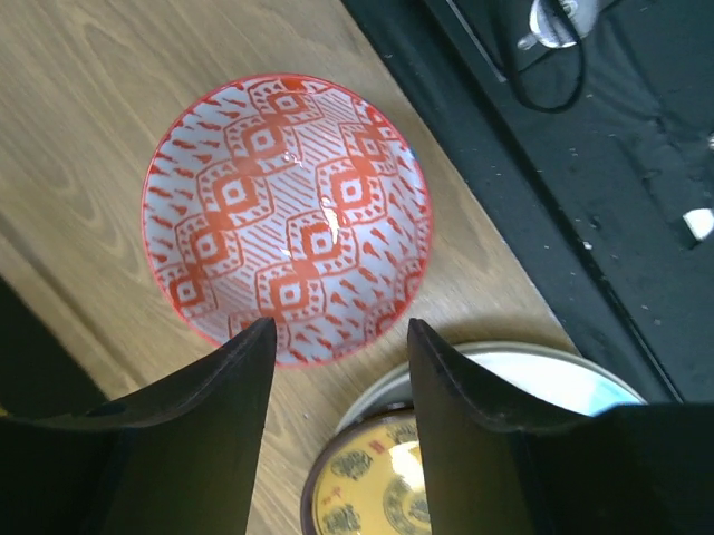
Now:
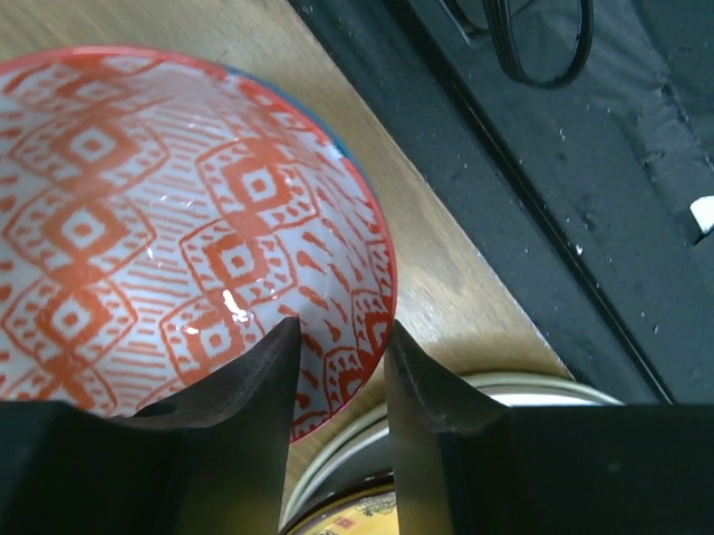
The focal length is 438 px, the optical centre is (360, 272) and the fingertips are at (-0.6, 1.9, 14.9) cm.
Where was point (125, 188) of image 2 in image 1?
[267, 174]
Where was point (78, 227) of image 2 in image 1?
[231, 191]
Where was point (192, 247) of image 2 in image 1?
[294, 226]
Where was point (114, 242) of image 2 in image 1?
[247, 208]
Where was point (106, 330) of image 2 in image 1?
[223, 263]
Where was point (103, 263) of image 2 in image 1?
[235, 219]
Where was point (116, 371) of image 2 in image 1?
[221, 290]
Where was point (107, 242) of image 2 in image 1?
[243, 206]
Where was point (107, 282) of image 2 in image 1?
[233, 233]
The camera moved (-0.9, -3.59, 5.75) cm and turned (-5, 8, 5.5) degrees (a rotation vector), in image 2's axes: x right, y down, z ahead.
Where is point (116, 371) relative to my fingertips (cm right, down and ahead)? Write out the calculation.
Same point in image 1: (221, 290)
Lens distortion: small
Without the rotation = (221, 290) rotated by (5, -8, -5.5) degrees = (151, 269)
Disparity in y = 269 - 371 = -102 px
Pixels from centre = 269 - 272 = -3 px
Depth = (focal length · move down - pixels from centre · move ahead) / disparity = (438 · (-3.59) - (-3) · 5.75) / (-102) = (-1572.42 - (-17.25)) / (-102) = -1555.17 / (-102) = 15.2 cm
Right of the camera = (x - centre x) · depth / focal length = (116 - 360) · 15.2 / 438 = -8.5 cm
Down from the camera = (y - centre y) · depth / focal length = (371 - 272) · 15.2 / 438 = 3.4 cm
Offset = (right, down, depth) - fingertips = (-8.5, 3.4, 15.2) - (-0.6, 1.9, 14.9) = (-7.9, 1.5, 0.3) cm
Between the fingers? no
